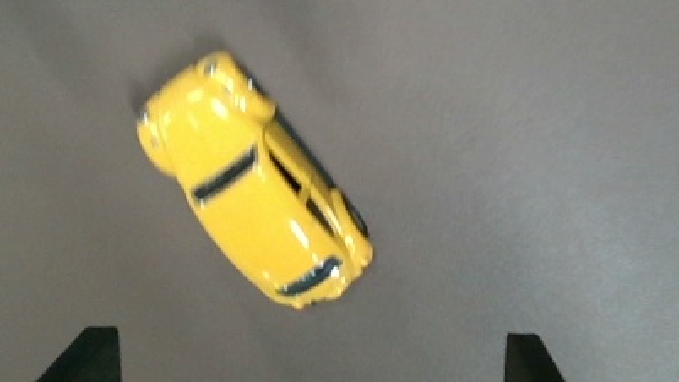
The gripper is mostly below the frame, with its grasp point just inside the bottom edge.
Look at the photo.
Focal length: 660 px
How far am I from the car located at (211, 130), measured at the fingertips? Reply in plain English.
Around 10 centimetres, I'd say.
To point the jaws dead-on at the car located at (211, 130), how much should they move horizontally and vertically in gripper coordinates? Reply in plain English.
You'd move 4 centimetres to the left and 5 centimetres up.
